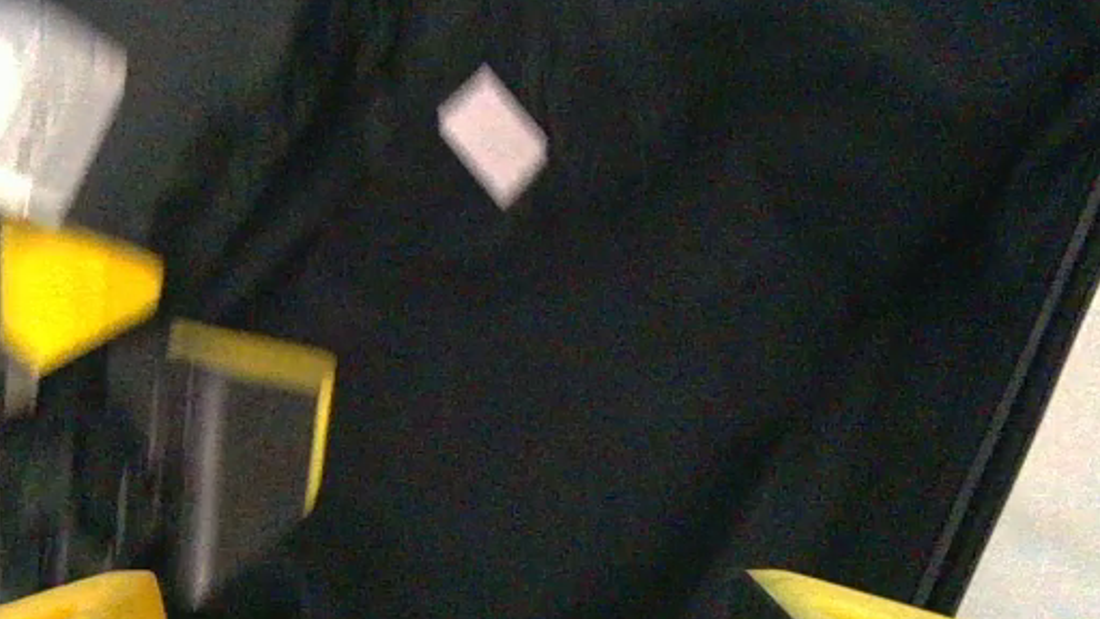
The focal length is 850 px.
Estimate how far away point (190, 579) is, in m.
0.198
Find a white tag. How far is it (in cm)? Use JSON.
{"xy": [493, 134], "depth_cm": 37.9}
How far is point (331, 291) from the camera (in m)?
0.391
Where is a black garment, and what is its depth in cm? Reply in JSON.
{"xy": [658, 381], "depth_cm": 32.3}
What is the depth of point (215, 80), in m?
0.375
